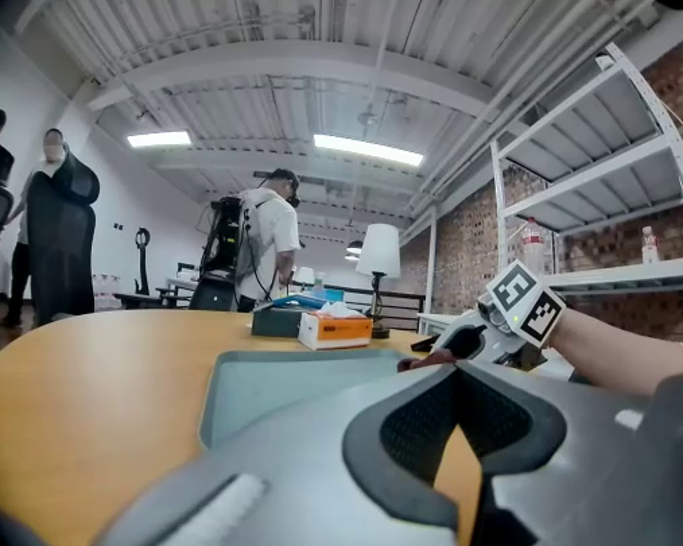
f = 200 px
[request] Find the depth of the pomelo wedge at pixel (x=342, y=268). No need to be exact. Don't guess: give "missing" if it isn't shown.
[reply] missing
[request] Point to a brick wall. Don't guess: give "missing" if it isn't shown.
[reply] (x=465, y=240)
[request] Can the camera see the person right now? Answer yes or no.
[reply] Yes
